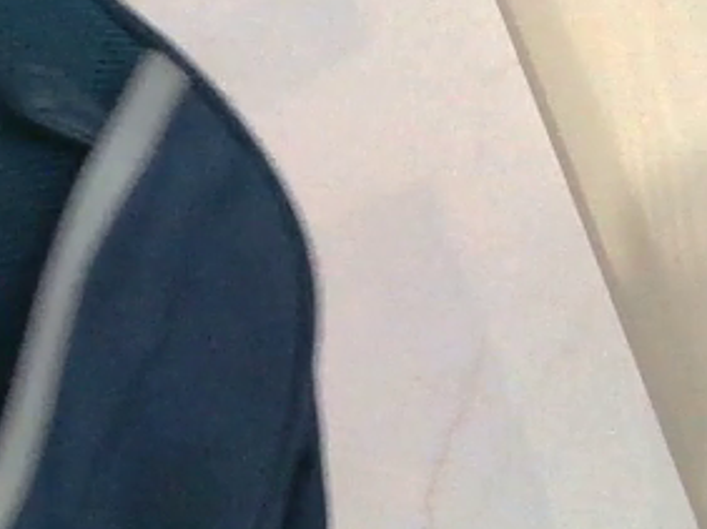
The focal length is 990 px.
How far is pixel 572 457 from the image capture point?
0.555 m

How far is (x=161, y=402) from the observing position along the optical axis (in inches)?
7.83

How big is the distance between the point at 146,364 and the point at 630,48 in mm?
566

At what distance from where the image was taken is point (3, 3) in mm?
211

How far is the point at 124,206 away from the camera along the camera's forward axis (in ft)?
0.679

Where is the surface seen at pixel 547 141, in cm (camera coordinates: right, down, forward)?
(12.1, -7.7, 67.1)

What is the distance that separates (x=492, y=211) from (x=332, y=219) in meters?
0.153

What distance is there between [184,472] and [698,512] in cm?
59.1

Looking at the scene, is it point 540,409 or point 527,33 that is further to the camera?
point 527,33

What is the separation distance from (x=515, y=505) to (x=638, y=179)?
29.4cm

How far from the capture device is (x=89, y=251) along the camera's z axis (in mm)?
196

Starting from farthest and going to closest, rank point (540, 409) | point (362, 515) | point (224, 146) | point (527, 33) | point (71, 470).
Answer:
1. point (527, 33)
2. point (540, 409)
3. point (362, 515)
4. point (224, 146)
5. point (71, 470)

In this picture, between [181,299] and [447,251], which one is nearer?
[181,299]

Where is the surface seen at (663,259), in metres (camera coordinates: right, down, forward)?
(0.202, -0.001, 0.700)

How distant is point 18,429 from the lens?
0.562 feet

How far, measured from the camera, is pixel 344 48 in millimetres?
511

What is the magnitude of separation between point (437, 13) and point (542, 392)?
22.9 cm

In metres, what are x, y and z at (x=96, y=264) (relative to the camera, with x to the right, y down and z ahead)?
(-0.052, 0.000, 0.196)

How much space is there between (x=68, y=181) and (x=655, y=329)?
56.9cm

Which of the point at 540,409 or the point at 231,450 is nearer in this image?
the point at 231,450

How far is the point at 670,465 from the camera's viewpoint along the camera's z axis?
654mm

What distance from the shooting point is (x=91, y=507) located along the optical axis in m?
0.179

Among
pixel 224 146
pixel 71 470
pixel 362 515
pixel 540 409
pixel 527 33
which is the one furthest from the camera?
pixel 527 33
